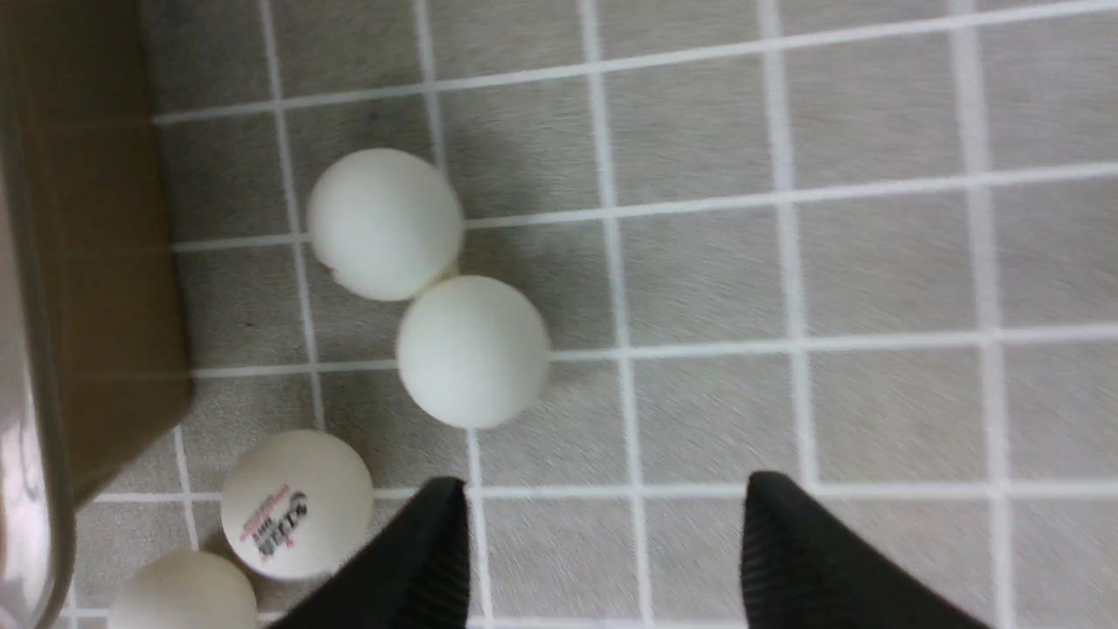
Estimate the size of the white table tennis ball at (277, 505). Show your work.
Physical size ≈ 4.0 cm
Endpoints: (221, 505), (372, 505)
Size in pixels = 372 − 221 = 151 px
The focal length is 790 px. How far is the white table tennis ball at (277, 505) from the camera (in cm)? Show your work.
Depth = focal length × physical size ÷ size in pixels = 790 × 4.0 ÷ 151 = 20.9 cm
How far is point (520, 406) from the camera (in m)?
0.210
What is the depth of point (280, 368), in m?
0.249
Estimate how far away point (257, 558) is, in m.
0.214
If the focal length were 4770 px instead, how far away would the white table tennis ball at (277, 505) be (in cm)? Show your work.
Depth = focal length × physical size ÷ size in pixels = 4770 × 4.0 ÷ 151 = 126.4 cm
